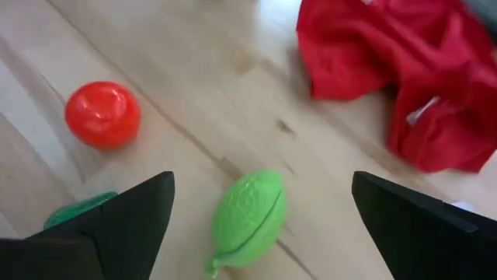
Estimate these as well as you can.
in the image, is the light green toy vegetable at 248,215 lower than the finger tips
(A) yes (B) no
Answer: (A) yes
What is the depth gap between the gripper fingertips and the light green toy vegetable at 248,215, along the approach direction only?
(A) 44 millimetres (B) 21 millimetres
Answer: (A) 44 millimetres
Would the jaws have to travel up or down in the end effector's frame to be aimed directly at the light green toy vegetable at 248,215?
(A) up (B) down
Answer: (B) down
